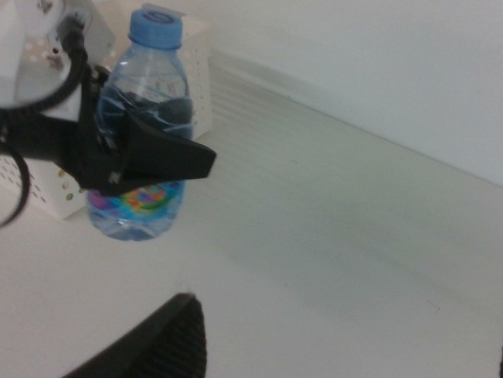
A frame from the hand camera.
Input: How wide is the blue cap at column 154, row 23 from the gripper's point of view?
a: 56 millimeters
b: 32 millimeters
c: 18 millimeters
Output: b
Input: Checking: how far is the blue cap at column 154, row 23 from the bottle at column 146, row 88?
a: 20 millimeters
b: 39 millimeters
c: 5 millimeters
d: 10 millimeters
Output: b
